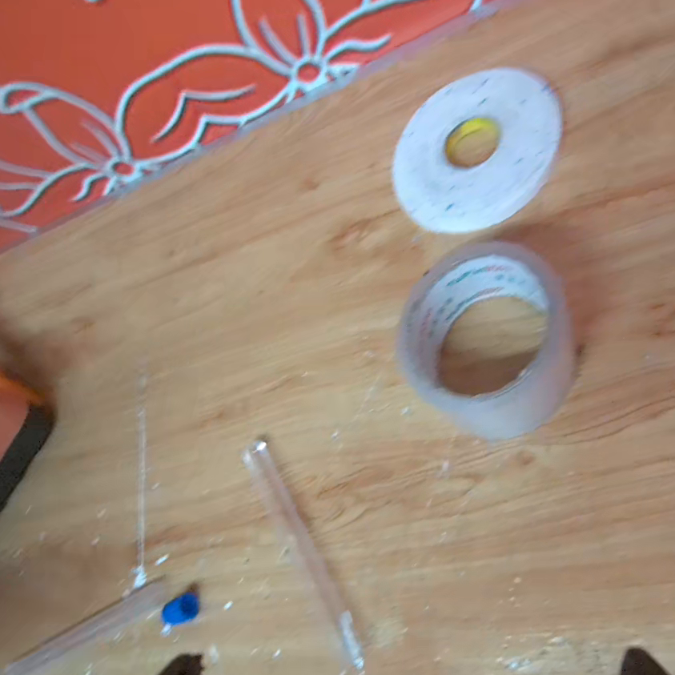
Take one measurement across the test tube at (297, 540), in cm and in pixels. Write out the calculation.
True size ≈ 15.8 cm
Edge pixels: (250, 445), (362, 673)
Apparent size = √((362 - 250)² + (673 - 445)²) = 254 px
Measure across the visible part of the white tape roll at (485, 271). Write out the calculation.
True size ≈ 10.2 cm
Edge pixels: (421, 278), (565, 396)
Apparent size = √((565 - 421)² + (396 - 278)²) = 186 px
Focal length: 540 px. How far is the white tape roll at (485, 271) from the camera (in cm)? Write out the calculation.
Distance from the camera = focal length × true size / apparent size = 540 × 10.2 / 186 = 29.6 cm
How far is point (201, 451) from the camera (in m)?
0.40
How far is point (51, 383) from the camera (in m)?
0.50
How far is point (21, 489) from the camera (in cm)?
46.3
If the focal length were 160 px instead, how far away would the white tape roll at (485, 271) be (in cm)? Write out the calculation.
Distance from the camera = focal length × true size / apparent size = 160 × 10.2 / 186 = 8.8 cm
